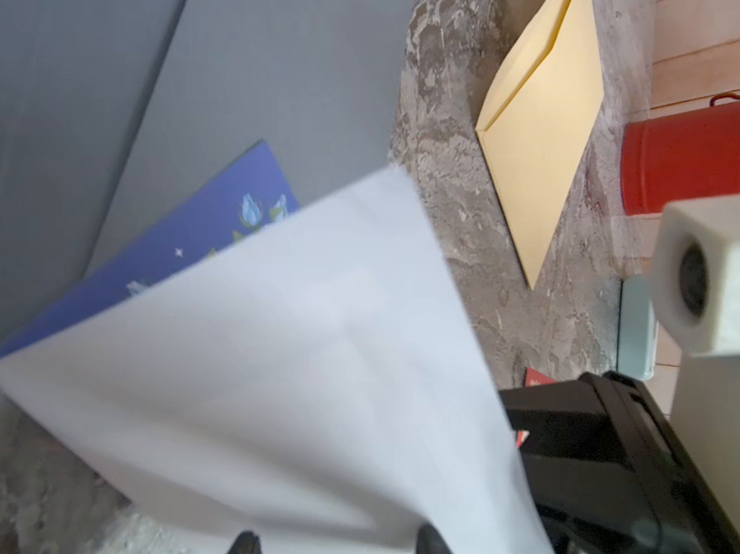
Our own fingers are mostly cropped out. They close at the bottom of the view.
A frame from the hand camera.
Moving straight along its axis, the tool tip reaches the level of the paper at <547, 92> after 23.7 cm.
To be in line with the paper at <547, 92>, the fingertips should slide 13.0 cm to the right.
